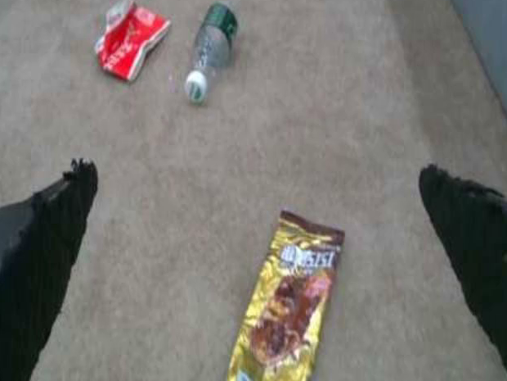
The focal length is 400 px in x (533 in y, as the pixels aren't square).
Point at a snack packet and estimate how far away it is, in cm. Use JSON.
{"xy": [272, 363], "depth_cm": 36.9}
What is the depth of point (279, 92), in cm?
63.2
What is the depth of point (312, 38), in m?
0.725
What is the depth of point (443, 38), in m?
0.699
